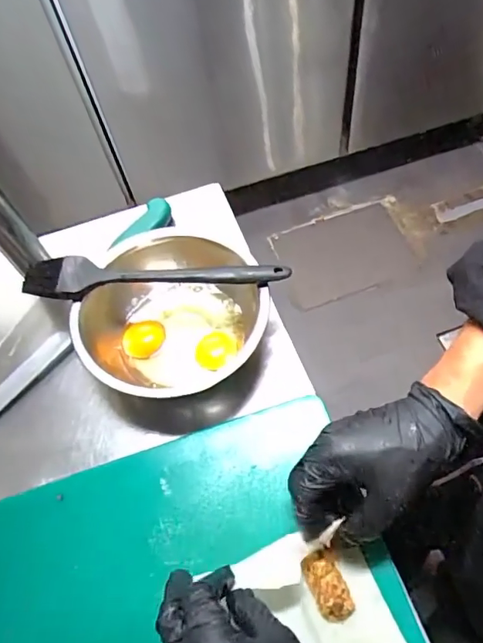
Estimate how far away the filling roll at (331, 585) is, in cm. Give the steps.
Opposite edges: (313, 553), (344, 620)
Actual span across the line of sight ≈ 5.6 cm
Span in the image = √((344 − 313)² + (620 − 553)²) = 74 px
Focal length ≈ 490 px
Distance from the camera = focal length × actual span ÷ span in the image = 490 × 5.6 ÷ 74 = 37.1 cm
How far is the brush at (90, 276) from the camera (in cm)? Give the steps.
Opposite edges: (24, 276), (290, 276)
Actual span across the line of sight ≈ 24.6 cm
Span in the image = 290 − 24 = 266 px
Distance from the camera = focal length × actual span ÷ span in the image = 490 × 24.6 ÷ 266 = 45.3 cm
